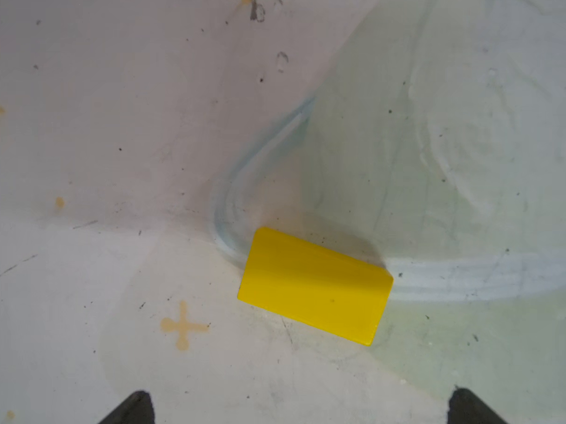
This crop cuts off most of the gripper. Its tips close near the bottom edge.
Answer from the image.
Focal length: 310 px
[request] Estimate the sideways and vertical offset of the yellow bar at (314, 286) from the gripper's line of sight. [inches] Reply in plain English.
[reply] The lateral and vertical move bringing the gripper in line with the yellow bar at (314, 286) is 0.2 inches to the right and 0.4 inches up.
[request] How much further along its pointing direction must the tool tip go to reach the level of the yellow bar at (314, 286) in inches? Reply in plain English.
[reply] Projected onto the approach axis, the distance from the fingertips to the yellow bar at (314, 286) comes to 1.8 inches.
